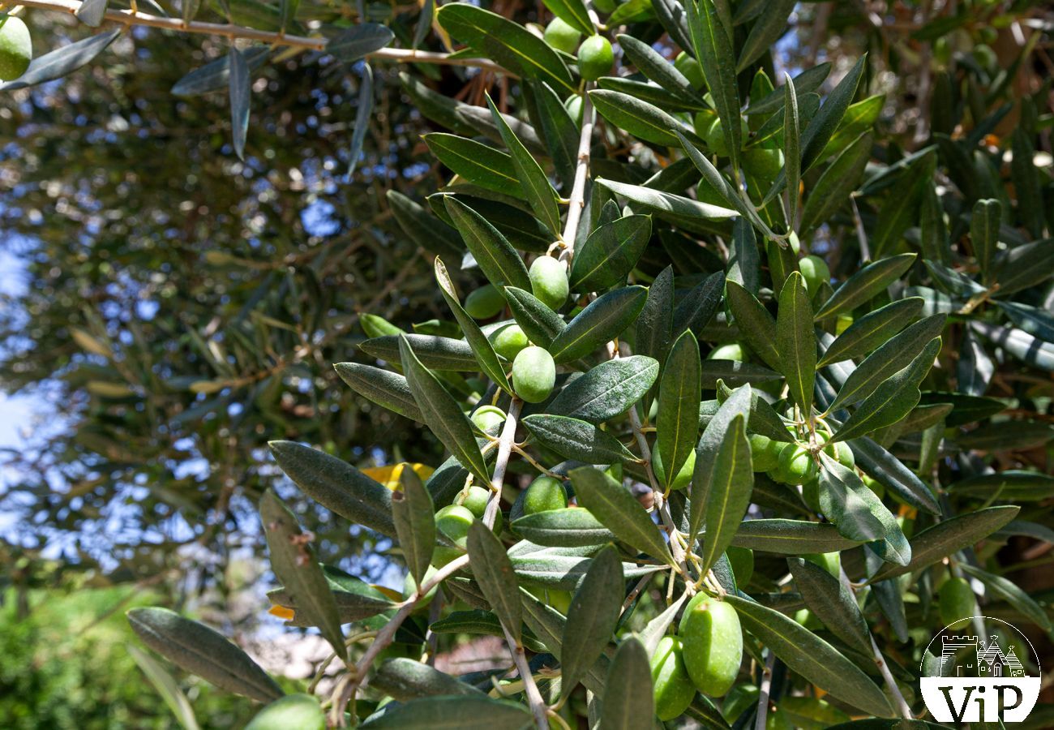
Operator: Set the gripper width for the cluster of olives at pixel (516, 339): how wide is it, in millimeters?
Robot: Probably around 30mm.
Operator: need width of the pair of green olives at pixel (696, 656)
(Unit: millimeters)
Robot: Best guess: 23mm.
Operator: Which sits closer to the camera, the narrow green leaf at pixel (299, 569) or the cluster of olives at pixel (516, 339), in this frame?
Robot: It's the narrow green leaf.
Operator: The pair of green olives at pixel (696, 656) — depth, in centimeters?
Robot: Roughly 30.5cm.
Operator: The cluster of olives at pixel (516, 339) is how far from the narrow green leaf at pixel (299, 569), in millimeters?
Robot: Around 116mm.
